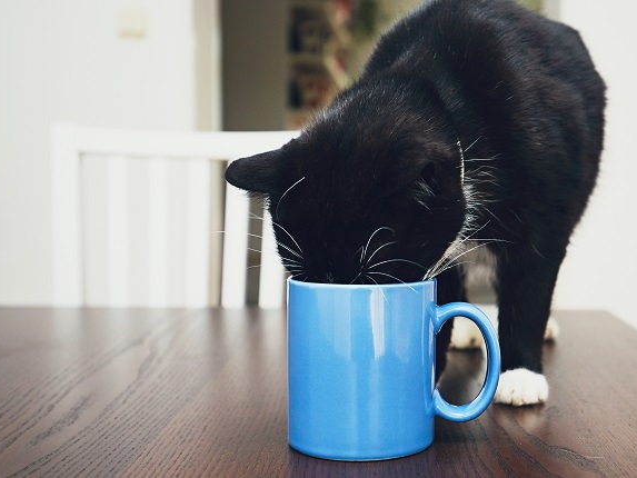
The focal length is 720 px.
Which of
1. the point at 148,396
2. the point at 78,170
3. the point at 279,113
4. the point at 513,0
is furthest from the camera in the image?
the point at 279,113

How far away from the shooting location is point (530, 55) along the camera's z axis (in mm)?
708

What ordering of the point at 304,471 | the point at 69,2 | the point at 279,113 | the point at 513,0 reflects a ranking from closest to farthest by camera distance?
1. the point at 304,471
2. the point at 513,0
3. the point at 69,2
4. the point at 279,113

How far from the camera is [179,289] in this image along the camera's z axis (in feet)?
7.67

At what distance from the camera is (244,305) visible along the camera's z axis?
119 cm

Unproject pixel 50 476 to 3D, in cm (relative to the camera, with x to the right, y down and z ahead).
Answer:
(-16, 14, 43)

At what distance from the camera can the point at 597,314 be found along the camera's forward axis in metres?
1.05

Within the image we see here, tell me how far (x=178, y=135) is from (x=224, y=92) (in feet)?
9.60

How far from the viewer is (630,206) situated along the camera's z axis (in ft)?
6.31

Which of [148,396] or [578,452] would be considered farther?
[148,396]

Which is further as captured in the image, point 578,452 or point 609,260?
point 609,260

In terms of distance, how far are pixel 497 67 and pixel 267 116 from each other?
3531 mm

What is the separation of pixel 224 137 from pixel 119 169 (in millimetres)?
189

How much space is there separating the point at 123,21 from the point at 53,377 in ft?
5.83

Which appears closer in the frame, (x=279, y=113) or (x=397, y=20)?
(x=397, y=20)

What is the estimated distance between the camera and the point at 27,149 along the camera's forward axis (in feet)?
7.55

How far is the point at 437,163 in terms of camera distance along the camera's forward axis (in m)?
0.54

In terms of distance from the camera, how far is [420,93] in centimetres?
63

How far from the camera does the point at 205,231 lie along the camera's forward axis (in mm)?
1221

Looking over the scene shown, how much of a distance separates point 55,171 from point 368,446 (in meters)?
0.95

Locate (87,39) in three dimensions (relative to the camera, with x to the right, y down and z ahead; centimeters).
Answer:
(-71, -61, 225)

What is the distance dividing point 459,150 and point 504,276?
0.57ft

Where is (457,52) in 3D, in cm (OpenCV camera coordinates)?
(14, -18, 71)
